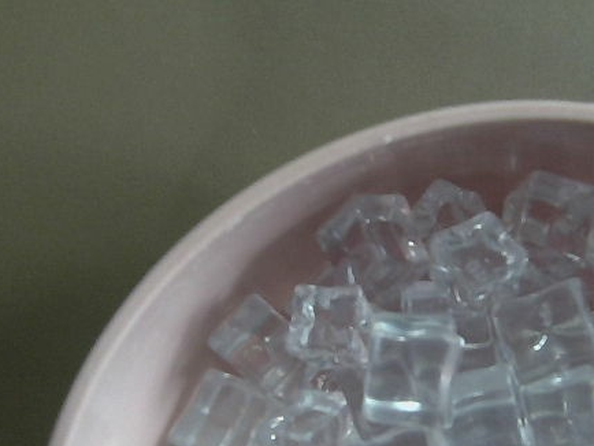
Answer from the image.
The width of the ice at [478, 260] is 2.3 cm.
